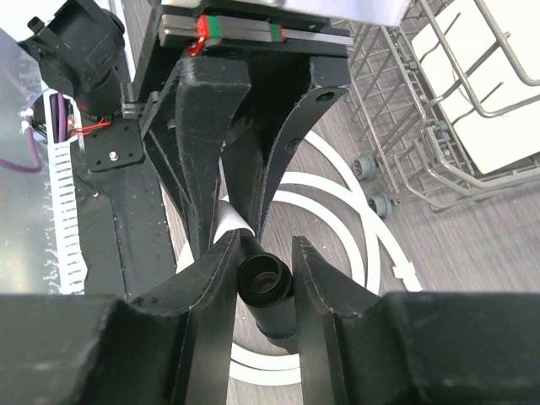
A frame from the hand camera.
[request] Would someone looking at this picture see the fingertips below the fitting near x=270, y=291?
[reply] No
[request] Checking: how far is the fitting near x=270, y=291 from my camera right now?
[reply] Around 129 mm
